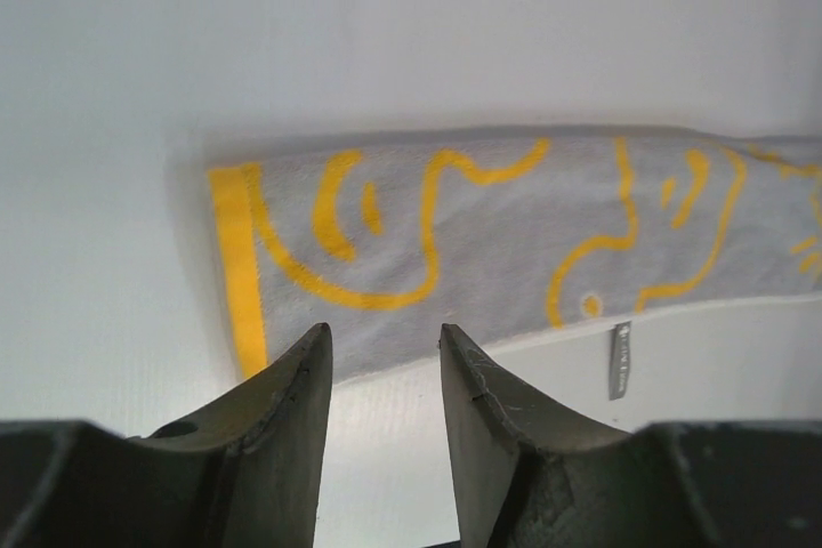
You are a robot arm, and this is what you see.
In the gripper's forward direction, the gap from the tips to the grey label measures ninety-seven millimetres.
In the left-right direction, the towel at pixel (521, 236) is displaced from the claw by seventy-five millimetres right.
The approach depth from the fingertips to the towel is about one hundred eleven millimetres.
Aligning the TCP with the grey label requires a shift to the right.
